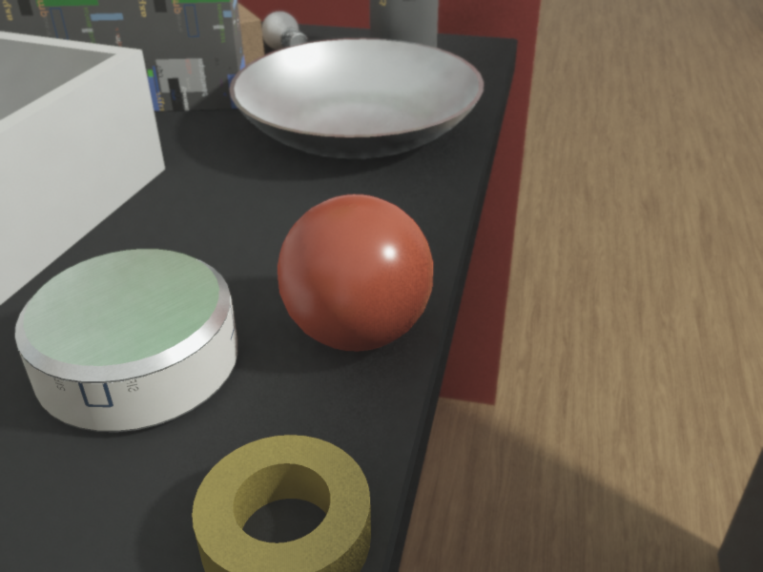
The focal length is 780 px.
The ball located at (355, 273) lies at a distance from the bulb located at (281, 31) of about 38.3 centimetres.
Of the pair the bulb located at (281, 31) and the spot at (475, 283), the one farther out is the spot at (475, 283).
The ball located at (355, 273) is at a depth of 30.0 centimetres.
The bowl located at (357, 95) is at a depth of 55.6 centimetres.
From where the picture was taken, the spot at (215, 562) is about 23.7 centimetres away.
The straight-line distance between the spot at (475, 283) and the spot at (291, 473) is 84.4 centimetres.
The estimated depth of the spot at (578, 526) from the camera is 104.5 centimetres.
